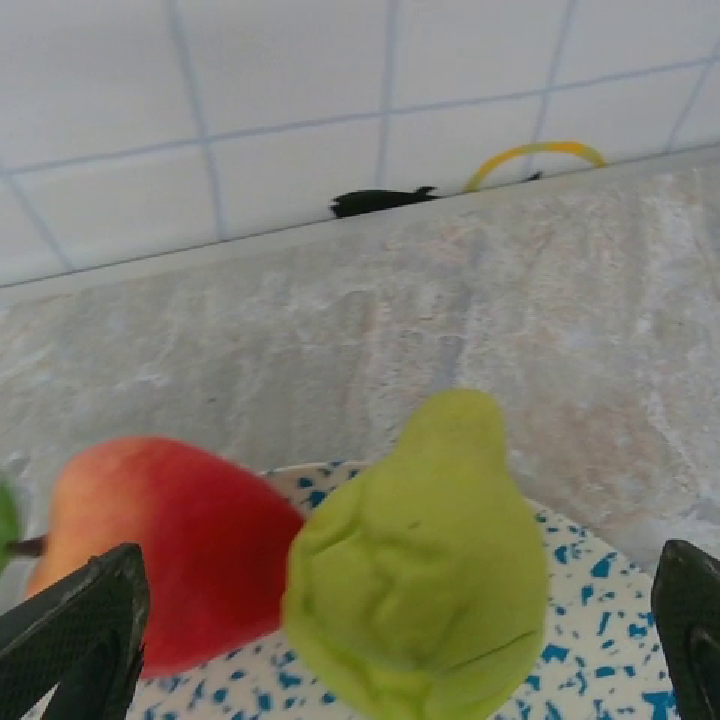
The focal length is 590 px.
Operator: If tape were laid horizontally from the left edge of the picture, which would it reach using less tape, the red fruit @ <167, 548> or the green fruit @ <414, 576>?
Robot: The red fruit.
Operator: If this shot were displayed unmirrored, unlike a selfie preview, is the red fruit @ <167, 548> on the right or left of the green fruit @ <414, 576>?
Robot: Left.
